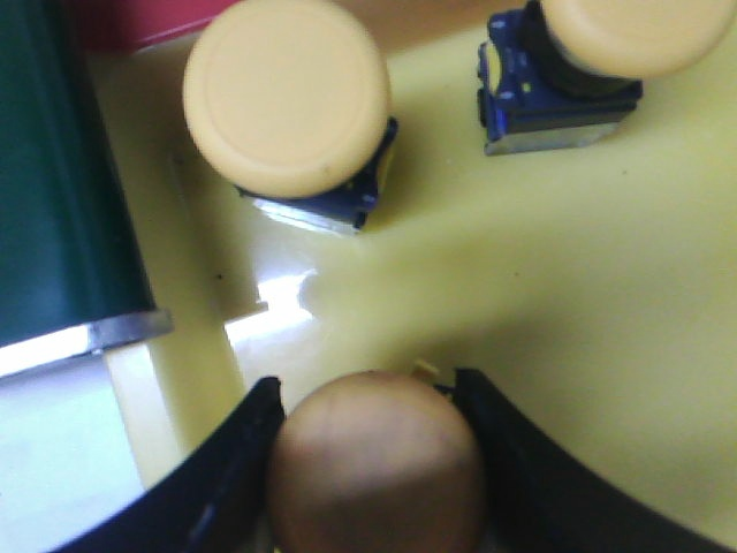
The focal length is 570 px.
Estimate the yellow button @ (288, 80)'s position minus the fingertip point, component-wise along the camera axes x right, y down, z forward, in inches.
(-0.7, -2.6, -0.5)

